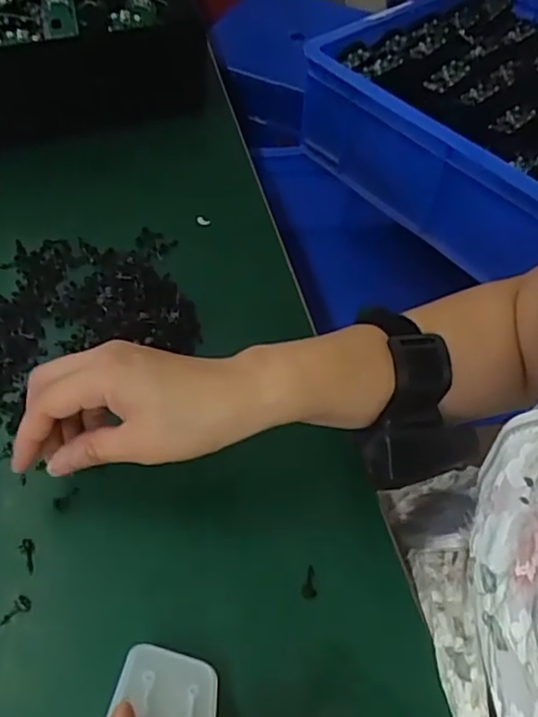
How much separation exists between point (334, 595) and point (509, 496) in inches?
5.42

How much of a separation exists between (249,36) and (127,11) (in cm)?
43.5

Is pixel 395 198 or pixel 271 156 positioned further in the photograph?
pixel 271 156

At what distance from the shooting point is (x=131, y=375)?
0.304 m

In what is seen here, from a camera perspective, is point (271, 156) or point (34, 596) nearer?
point (34, 596)

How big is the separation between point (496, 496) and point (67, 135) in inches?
17.83

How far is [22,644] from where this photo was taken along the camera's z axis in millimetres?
307

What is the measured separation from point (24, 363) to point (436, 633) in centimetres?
29.2

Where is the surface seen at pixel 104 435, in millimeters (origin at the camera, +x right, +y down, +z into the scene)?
(-86, 40, 322)

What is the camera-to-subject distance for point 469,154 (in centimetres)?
65.5

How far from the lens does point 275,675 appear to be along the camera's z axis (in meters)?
0.313

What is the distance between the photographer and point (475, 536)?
248 mm

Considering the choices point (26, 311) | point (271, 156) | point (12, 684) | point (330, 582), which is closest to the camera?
point (12, 684)

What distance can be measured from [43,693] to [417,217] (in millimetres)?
633

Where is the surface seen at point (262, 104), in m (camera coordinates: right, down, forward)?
(-0.010, -0.388, 0.978)

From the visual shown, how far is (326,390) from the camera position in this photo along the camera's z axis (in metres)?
0.333

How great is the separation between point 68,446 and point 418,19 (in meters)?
0.736

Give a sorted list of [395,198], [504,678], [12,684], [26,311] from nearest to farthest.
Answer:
[504,678]
[12,684]
[26,311]
[395,198]

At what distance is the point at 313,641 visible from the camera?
323 millimetres

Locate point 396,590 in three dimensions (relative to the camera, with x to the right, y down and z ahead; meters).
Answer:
(0.068, 0.125, 0.335)

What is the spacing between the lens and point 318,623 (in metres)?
0.327

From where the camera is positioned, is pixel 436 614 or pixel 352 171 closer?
pixel 436 614

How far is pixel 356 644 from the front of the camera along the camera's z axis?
0.321m
